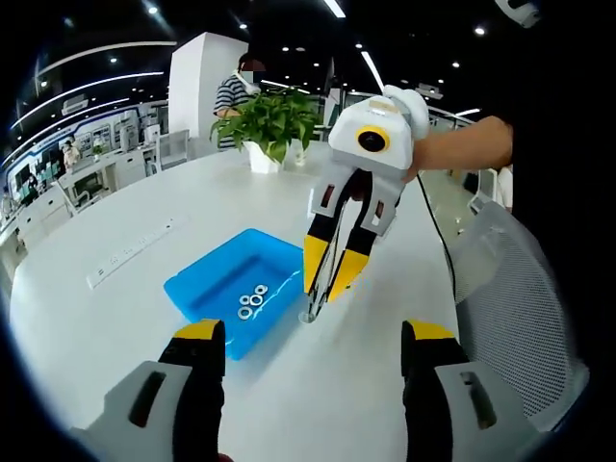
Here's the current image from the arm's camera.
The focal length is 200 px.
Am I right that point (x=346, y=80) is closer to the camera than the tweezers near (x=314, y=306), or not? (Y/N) N.
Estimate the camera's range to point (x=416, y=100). About 134 millimeters.
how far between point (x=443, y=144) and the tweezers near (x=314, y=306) About 268 millimeters.
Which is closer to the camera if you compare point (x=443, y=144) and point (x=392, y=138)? Point (x=392, y=138).
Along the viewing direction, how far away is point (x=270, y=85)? About 4340 millimeters.
